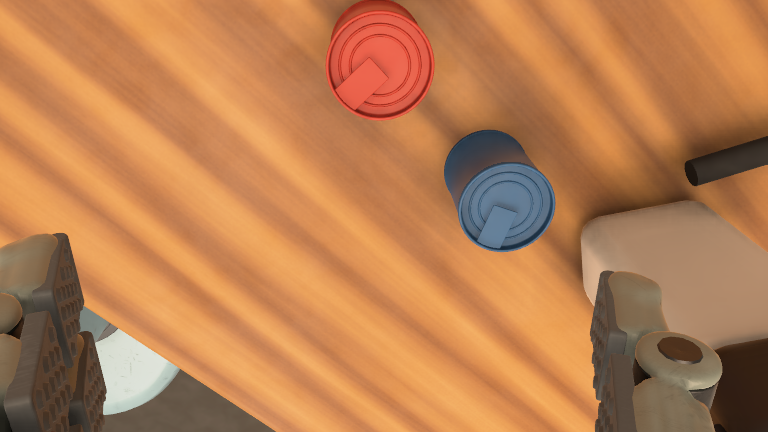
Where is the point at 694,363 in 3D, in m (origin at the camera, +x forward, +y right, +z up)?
(0.110, 0.057, -0.027)

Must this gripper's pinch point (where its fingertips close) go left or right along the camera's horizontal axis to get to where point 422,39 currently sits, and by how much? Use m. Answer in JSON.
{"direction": "right", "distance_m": 0.027}

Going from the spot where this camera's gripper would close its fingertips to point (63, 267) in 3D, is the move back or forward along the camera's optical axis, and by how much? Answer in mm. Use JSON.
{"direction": "back", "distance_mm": 23}

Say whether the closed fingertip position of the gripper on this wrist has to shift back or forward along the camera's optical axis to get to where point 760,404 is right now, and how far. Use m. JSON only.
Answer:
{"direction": "forward", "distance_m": 0.076}

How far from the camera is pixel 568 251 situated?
1.315 feet

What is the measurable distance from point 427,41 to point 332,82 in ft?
0.161

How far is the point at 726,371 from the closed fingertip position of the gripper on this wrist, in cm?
17.6

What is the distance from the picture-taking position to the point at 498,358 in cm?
43.6

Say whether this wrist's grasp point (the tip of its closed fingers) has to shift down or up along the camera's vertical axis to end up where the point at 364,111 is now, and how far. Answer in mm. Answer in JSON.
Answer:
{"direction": "up", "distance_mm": 74}

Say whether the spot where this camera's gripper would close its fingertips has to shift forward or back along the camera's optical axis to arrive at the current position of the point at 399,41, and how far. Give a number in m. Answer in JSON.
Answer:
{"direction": "forward", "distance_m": 0.141}

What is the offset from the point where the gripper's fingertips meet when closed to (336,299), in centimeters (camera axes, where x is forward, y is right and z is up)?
(26.5, -2.3, -3.4)

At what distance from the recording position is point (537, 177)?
1.040 ft

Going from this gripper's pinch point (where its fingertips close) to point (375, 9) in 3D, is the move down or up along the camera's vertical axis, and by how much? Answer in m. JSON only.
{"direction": "up", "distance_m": 0.120}

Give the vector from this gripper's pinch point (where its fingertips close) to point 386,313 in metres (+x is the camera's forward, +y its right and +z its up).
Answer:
(0.272, 0.011, -0.045)

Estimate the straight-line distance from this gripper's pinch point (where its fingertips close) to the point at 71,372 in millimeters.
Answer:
60

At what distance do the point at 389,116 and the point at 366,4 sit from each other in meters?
0.063

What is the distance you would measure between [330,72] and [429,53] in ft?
0.157

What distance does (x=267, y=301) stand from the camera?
1.338ft

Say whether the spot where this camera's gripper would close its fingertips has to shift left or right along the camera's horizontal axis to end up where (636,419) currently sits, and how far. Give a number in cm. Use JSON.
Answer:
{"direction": "right", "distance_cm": 5.0}

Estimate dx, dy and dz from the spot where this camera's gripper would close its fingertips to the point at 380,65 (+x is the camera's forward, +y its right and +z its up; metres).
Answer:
(0.145, 0.007, 0.094)
